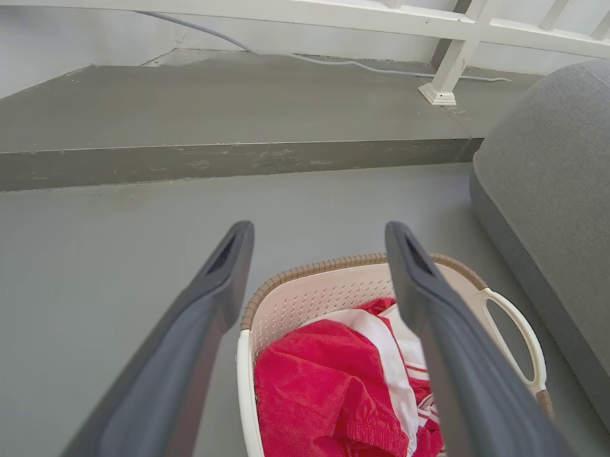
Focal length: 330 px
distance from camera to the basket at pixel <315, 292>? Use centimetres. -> 38.9 cm.
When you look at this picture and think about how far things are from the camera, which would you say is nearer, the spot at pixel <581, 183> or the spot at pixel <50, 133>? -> The spot at pixel <581, 183>.
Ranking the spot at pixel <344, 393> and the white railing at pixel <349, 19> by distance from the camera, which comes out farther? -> The white railing at pixel <349, 19>.
